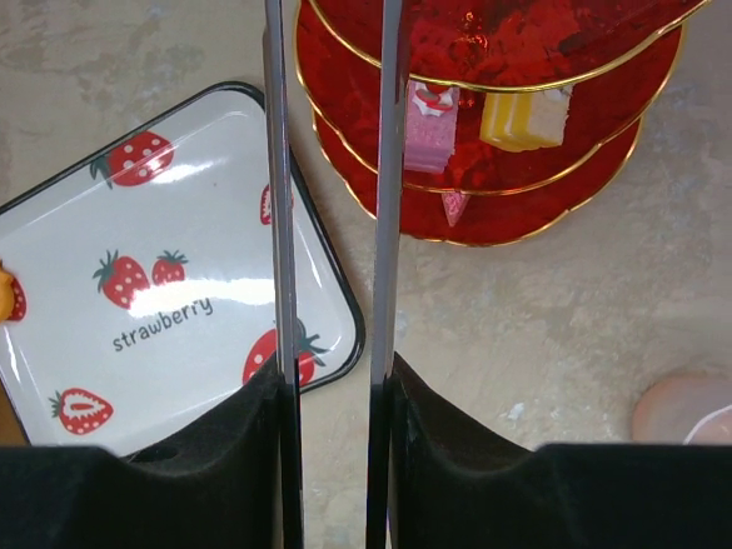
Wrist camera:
Coming at the pale purple toy sweet at 429,131 from the side opposite the gripper: is that from the right or left in the image?
Options: left | right
Answer: right
Nudging the pale purple toy sweet at 429,131 sideways with fingers on its left side in the camera's view: away from the gripper or toward the gripper?
Options: toward the gripper | away from the gripper
Answer: away from the gripper
